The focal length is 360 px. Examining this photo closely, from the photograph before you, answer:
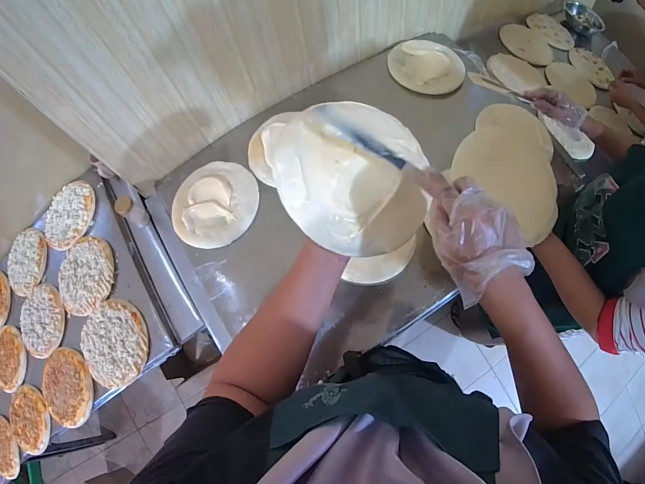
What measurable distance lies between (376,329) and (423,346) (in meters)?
0.50

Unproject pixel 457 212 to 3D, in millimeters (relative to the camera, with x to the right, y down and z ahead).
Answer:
(126, -30, 317)

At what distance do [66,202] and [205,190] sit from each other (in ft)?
1.43

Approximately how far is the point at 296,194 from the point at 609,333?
0.51 meters

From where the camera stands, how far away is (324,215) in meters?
0.37

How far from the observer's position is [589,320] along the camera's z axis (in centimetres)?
45.0

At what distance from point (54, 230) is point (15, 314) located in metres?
0.28

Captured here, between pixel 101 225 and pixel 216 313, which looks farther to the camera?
pixel 101 225

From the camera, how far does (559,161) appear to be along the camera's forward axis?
700mm

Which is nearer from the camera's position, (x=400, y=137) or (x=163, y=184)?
(x=400, y=137)

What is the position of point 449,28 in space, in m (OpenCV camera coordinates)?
(0.388, -0.665, 0.898)

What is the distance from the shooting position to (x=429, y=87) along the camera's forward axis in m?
0.79

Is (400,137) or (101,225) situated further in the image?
(101,225)

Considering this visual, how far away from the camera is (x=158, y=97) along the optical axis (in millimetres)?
605

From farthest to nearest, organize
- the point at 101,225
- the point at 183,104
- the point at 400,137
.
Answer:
1. the point at 101,225
2. the point at 183,104
3. the point at 400,137

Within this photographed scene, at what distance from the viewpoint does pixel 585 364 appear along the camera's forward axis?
3.739 ft

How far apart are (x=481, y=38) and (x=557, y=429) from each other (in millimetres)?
1245

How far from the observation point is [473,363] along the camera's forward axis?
4.117ft

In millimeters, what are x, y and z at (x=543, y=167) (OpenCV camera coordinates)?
(376, -137, 513)

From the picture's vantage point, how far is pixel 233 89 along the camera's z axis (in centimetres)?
71.6

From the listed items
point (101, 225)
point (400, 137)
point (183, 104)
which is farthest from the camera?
point (101, 225)

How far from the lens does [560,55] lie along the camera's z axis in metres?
0.92

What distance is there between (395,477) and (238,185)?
2.162 feet
